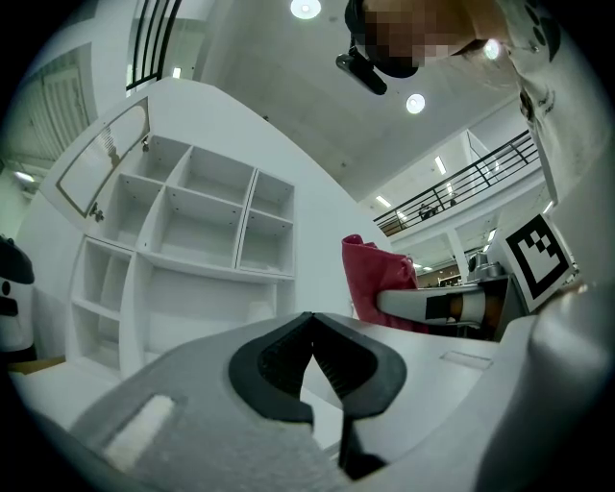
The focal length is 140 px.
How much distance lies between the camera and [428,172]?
13.867 ft

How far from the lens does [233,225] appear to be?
2.581ft

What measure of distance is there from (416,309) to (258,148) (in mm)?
1570

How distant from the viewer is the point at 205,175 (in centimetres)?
76.9

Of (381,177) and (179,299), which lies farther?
(381,177)

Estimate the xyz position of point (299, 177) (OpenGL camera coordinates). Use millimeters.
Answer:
(-95, 674, -1388)

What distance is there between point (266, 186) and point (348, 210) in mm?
1103

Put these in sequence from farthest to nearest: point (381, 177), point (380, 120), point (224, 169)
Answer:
point (381, 177)
point (380, 120)
point (224, 169)

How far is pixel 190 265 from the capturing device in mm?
457

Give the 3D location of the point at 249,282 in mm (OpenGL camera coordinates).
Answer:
(-325, -210, -750)

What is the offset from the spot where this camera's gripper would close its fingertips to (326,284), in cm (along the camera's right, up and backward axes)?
(12.7, -26.5, -98.4)

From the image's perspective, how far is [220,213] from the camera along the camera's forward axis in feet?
2.235

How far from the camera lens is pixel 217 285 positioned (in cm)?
66.2

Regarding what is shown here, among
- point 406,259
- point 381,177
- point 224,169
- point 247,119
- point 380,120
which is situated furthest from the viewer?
point 381,177

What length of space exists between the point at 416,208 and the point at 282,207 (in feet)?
14.120

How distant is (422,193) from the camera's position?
333.9 centimetres

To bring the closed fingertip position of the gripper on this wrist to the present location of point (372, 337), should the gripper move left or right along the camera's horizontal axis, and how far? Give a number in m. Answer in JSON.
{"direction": "right", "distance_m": 0.025}

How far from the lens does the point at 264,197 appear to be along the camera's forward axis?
995mm

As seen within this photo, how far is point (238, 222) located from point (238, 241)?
107 millimetres

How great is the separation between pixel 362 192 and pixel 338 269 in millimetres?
4579

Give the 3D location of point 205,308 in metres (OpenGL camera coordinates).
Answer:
(-0.509, -0.321, -0.591)

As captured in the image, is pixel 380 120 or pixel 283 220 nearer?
pixel 283 220

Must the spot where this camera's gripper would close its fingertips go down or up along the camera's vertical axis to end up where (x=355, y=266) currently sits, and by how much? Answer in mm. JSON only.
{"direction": "up", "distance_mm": 28}

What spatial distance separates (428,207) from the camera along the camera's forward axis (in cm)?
327.1

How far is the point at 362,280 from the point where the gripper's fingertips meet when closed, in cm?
6.6

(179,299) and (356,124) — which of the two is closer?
(179,299)

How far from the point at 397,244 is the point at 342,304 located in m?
3.528
